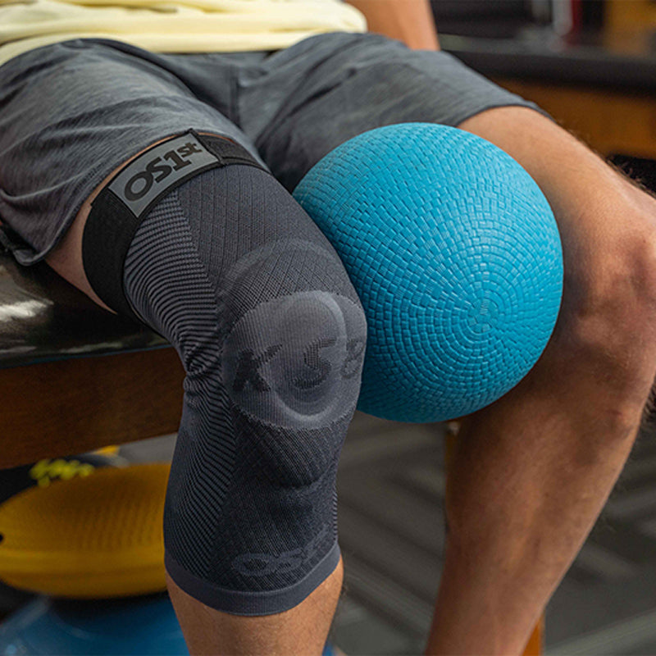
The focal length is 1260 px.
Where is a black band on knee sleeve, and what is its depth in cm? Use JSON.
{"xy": [139, 202], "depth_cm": 89.0}
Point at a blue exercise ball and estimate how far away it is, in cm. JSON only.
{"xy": [439, 266], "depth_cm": 90.8}
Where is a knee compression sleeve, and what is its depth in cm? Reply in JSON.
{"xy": [243, 378], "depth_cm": 82.3}
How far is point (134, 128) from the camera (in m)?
0.941
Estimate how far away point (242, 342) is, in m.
0.826
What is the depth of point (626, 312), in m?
0.979
